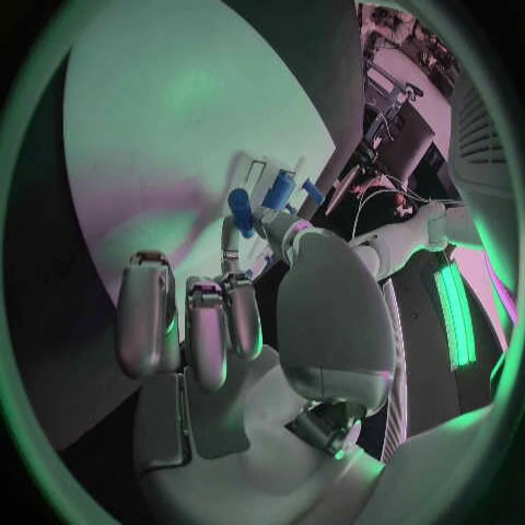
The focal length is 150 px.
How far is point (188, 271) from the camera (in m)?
0.15
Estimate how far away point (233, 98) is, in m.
0.07
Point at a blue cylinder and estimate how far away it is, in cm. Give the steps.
Pixel: (278, 196)
Opposite edges: (271, 187), (290, 196)
Size in pixels = sqrt((290 - 271)**2 + (196 - 187)**2) = 21 px
True size ~ 2.2 cm
Distance = focal length * true size / size in pixels = 150 * 2.2 / 21 = 15.7 cm
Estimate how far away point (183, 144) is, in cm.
6.8
